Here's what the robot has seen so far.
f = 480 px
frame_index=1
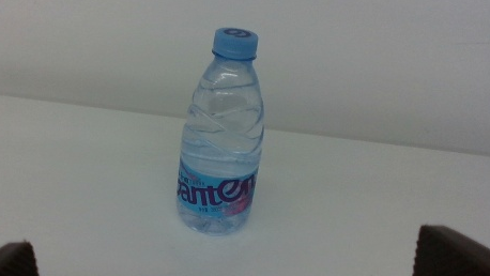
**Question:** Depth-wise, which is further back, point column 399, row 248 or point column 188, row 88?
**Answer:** point column 188, row 88

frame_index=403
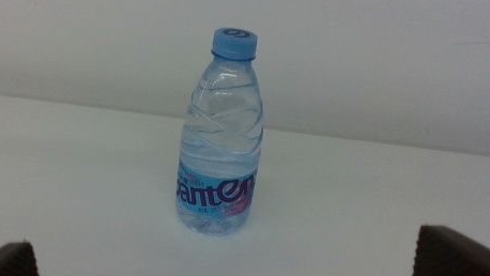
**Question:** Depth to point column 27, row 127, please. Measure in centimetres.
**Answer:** 51.2 cm

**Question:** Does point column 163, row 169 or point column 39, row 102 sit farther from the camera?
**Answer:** point column 39, row 102

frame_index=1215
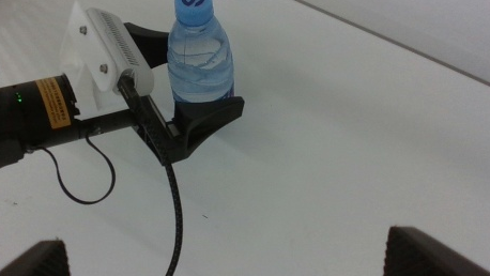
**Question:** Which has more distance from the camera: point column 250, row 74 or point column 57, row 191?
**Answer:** point column 250, row 74

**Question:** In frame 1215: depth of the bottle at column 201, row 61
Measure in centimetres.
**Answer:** 44.8 cm

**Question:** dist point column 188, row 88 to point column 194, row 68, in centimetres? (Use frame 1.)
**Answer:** 3.0 cm

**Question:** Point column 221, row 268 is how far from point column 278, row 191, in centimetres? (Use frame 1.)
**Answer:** 13.6 cm

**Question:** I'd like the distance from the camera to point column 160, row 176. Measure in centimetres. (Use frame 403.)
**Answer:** 47.6 cm

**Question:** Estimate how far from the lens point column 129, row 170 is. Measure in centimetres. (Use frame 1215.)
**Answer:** 49.2 cm

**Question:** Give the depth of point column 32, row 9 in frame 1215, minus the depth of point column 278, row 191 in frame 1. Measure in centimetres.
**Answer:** 10.3 cm

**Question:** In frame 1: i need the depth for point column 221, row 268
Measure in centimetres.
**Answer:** 37.5 cm

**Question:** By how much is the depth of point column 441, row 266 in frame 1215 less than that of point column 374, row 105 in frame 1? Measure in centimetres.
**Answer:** 57.8 cm

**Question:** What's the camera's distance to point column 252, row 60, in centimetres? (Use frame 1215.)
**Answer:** 57.5 cm

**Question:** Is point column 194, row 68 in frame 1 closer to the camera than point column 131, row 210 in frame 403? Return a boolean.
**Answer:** false

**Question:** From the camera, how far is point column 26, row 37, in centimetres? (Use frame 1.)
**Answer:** 59.6 cm

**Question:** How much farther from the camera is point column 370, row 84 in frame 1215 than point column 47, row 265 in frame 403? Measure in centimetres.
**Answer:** 22.8 cm

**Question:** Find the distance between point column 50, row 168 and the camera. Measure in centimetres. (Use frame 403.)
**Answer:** 45.1 cm

